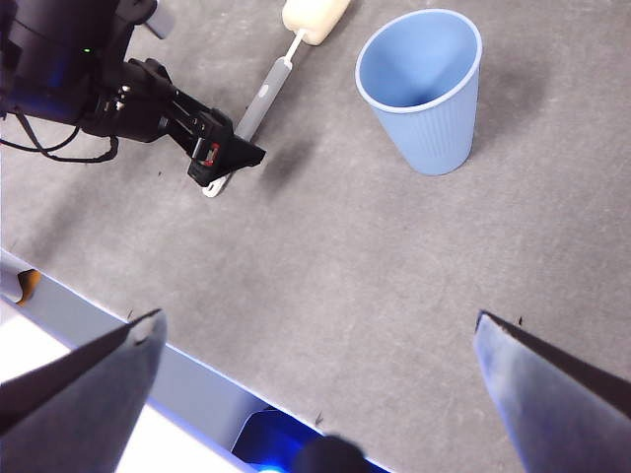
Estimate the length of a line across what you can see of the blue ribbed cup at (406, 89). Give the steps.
True size ≈ 7.8 cm
Endpoints: (357, 84), (476, 96)
Size in pixels = √((476 − 357)² + (96 − 84)²) = 120 px
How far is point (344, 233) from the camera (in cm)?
38.7
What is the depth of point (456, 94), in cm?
26.9
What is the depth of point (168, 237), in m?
0.46
